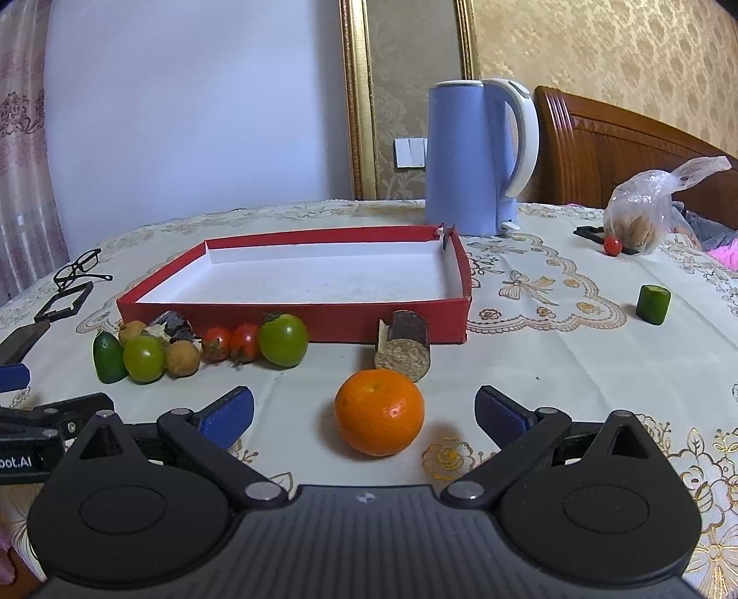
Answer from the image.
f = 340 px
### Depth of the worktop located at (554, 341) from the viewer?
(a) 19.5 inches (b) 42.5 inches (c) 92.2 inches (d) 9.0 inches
(d) 9.0 inches

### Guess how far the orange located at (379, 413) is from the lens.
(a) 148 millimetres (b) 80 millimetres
(a) 148 millimetres

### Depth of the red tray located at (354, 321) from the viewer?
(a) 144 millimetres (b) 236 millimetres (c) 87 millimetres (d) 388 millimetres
(b) 236 millimetres

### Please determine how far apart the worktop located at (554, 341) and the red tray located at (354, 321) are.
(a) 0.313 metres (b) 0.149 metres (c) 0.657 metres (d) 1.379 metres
(b) 0.149 metres

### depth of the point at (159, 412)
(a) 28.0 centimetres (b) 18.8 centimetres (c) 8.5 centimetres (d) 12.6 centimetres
(b) 18.8 centimetres

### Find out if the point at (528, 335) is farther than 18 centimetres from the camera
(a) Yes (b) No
(a) Yes

